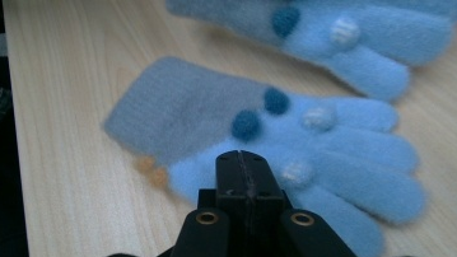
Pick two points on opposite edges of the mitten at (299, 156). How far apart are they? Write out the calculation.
True size ~ 14.7 cm
Endpoints: (123, 97), (423, 198)
Apparent size = sqrt((423 - 123)**2 + (198 - 97)**2) = 317 px
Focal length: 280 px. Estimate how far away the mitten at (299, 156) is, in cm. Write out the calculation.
Distance from the camera = focal length * true size / apparent size = 280 * 14.7 / 317 = 13.0 cm
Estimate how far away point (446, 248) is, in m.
0.101
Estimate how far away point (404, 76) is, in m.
0.123
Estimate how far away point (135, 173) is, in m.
0.134
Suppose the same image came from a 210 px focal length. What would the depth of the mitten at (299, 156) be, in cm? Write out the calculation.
Distance from the camera = focal length * true size / apparent size = 210 * 14.7 / 317 = 9.7 cm
